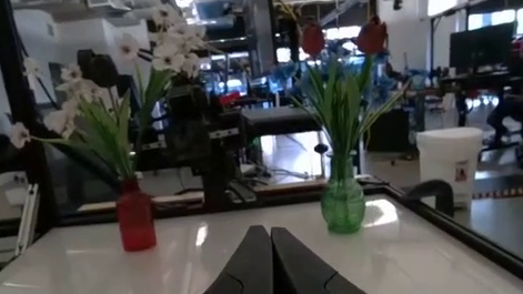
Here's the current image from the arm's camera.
Q: Relative to the green vase @ x=344, y=196, is the white bin @ x=450, y=145 up or down in the image?
Options: down | up
A: up
Q: Relative position in the image: is the white bin @ x=450, y=145 right or left of the red vase @ x=134, y=204?
Options: right | left
A: right
Q: Horizontally in the photo, is the path from the white bin @ x=450, y=145 to the green vase @ x=344, y=196 to the right or to the left?
Options: right | left
A: left
Q: Is the 3 inches finger gap wide enough to fit the red vase @ x=134, y=204?
Options: Yes | No
A: Yes
Q: Would carrying the red vase @ x=134, y=204 to the white bin @ x=450, y=145 move it farther from the camera or closer to the camera?
Options: farther | closer
A: farther
